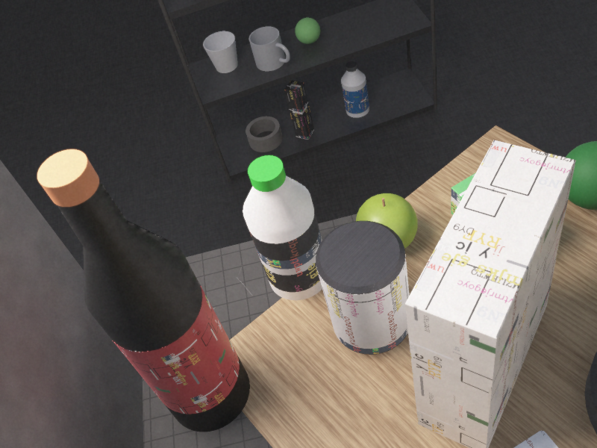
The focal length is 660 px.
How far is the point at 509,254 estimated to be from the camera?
418 mm

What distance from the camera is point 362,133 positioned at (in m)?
1.923

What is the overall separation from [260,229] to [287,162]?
1.346 m

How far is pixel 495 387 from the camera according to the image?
17.68 inches

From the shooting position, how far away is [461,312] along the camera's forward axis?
0.399 meters

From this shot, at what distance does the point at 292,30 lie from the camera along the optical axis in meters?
1.819

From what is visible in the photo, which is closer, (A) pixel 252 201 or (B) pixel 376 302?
(B) pixel 376 302

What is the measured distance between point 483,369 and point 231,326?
0.295 m

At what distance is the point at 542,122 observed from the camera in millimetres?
1826

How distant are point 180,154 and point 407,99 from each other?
2.307 feet

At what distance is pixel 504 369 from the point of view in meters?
0.464

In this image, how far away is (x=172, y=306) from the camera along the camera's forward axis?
1.481ft

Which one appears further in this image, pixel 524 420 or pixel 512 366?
pixel 524 420

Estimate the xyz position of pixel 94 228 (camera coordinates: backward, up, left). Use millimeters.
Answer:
(-402, -3, 124)

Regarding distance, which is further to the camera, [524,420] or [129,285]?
[524,420]

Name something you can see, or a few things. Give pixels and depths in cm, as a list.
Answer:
- can (365, 285): 52.1 cm
- box (486, 291): 40.4 cm
- bottle (283, 229): 57.1 cm

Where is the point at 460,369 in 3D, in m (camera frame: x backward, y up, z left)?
(-0.439, -0.097, -0.108)

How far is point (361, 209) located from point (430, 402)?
0.699 ft
